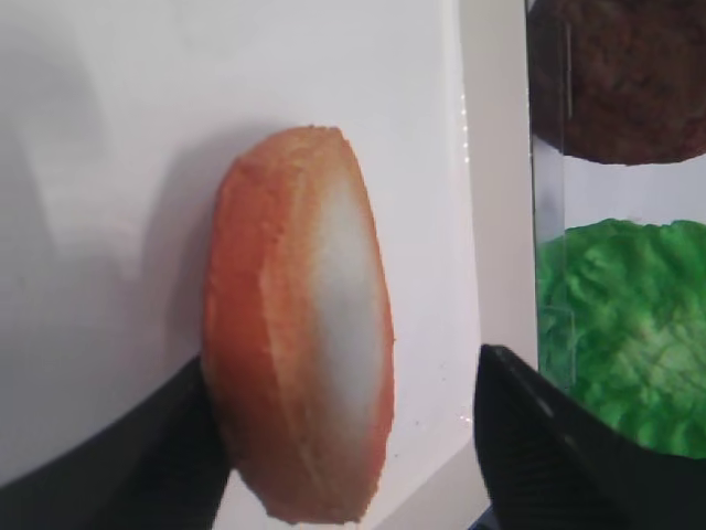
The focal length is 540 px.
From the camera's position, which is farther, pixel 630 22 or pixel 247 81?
pixel 630 22

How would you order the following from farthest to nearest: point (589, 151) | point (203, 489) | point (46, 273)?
point (589, 151)
point (46, 273)
point (203, 489)

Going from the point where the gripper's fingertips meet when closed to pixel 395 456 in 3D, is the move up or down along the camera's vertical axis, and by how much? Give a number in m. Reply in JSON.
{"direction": "down", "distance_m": 0.057}

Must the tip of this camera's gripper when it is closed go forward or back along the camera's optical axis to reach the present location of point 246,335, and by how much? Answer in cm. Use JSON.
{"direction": "back", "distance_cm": 2.3}

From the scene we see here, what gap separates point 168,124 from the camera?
0.448 feet

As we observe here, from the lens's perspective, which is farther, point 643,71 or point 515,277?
point 515,277

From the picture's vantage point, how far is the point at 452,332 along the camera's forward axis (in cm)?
23.2

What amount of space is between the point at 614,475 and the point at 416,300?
14.4cm

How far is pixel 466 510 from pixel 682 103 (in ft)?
0.567

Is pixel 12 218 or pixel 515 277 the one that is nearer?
pixel 12 218

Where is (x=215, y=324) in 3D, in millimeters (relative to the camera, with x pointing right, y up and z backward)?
(-26, -16, -101)

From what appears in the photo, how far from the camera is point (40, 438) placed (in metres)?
0.124

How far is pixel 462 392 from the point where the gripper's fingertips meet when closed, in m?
0.135

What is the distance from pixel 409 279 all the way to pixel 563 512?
0.444 feet

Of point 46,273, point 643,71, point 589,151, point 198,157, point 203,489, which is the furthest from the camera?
point 589,151

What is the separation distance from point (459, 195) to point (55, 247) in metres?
0.153

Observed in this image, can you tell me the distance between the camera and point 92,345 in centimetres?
13.0

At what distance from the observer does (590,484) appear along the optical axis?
0.222ft

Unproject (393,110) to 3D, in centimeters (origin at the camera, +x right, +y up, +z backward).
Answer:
(1.4, 4.6, -19.3)

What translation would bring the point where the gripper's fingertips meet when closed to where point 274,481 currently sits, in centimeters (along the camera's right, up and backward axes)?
(-1.7, -1.9, 1.5)

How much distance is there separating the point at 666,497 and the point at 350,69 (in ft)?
0.482

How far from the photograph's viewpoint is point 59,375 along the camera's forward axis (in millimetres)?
125

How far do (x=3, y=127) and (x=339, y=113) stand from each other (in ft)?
0.309

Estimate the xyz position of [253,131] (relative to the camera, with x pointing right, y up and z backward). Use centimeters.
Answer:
(-2.9, 3.1, -15.4)

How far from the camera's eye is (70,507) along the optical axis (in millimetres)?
61

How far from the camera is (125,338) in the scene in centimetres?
13.5

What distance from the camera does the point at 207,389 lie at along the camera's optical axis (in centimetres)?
9.8
